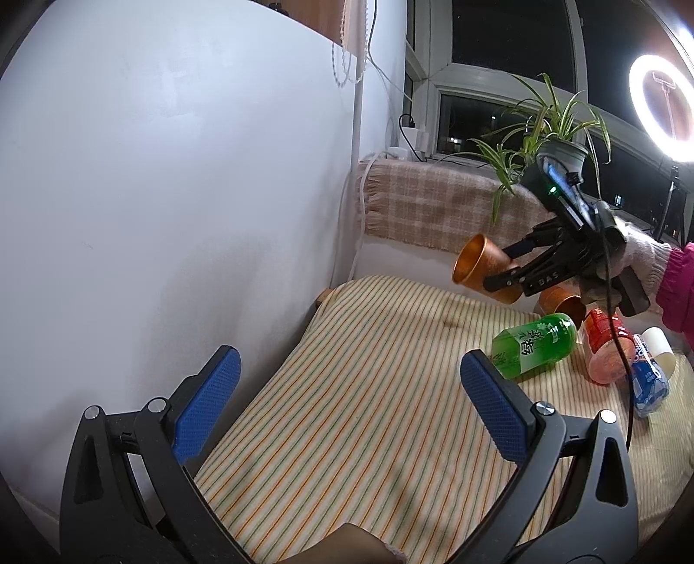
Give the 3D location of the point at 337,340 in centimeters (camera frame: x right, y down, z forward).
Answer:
(-1.3, 8.1, 32.0)

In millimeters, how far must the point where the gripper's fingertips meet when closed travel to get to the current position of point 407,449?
143

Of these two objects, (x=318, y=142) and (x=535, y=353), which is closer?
(x=535, y=353)

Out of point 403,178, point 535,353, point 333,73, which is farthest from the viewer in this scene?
point 403,178

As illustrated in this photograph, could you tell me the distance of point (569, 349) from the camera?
0.799 feet

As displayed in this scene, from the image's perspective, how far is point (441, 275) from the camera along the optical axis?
45.9 centimetres

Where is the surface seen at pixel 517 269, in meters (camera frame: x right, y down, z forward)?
(0.177, -0.006, 0.239)

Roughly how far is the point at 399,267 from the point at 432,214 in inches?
4.65

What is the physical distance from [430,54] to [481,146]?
2.841ft

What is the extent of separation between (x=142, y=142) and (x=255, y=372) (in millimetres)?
290

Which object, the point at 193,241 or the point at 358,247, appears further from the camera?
the point at 358,247

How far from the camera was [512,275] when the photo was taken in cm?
24.1

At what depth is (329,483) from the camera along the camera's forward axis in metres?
0.162

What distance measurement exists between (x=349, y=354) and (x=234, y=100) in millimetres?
291

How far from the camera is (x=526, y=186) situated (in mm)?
195

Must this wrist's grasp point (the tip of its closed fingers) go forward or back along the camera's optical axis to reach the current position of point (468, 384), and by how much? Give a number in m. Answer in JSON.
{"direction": "back", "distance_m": 0.034}

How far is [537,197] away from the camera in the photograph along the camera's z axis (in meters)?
0.193

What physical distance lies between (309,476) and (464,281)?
263 millimetres

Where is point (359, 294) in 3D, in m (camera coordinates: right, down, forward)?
(0.019, 0.031, 0.420)

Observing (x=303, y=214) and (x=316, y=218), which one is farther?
(x=316, y=218)

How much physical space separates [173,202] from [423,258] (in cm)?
39.7

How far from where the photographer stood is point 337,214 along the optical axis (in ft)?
1.437

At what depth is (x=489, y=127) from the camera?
89.7 cm

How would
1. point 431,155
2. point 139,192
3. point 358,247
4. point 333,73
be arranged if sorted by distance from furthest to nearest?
point 431,155 → point 358,247 → point 333,73 → point 139,192

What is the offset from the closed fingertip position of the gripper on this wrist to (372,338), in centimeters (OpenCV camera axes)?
(3.1, 4.5, 19.6)

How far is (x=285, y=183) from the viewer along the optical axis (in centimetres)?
29.5

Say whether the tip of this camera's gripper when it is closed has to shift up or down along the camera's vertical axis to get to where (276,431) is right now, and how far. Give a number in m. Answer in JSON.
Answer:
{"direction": "down", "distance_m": 0.105}
